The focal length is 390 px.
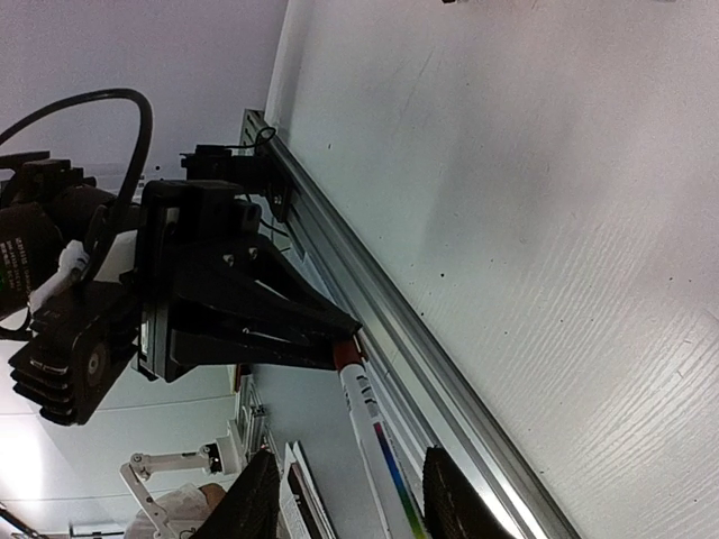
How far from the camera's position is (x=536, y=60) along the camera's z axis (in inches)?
7.53

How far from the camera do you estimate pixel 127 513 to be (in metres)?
2.238

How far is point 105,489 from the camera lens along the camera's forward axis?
1918 mm

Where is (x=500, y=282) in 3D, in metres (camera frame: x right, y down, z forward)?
(0.097, 0.007, 0.237)

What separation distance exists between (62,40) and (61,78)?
0.069 metres

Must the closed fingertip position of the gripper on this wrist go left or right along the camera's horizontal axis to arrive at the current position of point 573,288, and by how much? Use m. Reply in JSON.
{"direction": "right", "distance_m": 0.120}

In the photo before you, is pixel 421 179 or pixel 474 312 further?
pixel 421 179

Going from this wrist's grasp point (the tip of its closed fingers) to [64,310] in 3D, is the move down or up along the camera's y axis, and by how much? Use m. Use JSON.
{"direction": "up", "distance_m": 0.038}

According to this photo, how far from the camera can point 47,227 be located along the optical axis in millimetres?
172

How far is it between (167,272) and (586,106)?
0.734 ft

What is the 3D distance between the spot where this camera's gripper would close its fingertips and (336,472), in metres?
0.441

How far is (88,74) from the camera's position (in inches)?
20.58

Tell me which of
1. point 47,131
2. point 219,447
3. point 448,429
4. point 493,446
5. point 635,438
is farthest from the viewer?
point 219,447

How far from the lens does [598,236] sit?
17.3cm

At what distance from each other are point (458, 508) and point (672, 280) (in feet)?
0.502

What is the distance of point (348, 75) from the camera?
1.303ft

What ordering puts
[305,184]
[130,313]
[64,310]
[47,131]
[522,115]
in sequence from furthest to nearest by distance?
[47,131], [305,184], [522,115], [130,313], [64,310]

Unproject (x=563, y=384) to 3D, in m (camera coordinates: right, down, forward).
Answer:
(0.123, 0.066, 0.195)

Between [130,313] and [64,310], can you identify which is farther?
[130,313]

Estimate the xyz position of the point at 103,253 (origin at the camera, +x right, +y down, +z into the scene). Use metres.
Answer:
(-0.096, -0.007, 0.130)

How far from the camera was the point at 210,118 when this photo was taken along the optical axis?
68.2 centimetres

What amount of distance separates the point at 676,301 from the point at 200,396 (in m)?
1.900

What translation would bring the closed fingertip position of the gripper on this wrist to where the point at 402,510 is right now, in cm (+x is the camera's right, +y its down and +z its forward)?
(1.1, 1.0, -0.8)

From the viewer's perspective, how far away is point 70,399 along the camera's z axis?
8.8 centimetres

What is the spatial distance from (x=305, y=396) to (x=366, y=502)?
194 millimetres

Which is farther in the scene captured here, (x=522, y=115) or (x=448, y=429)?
(x=448, y=429)

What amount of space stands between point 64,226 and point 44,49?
58.9 cm
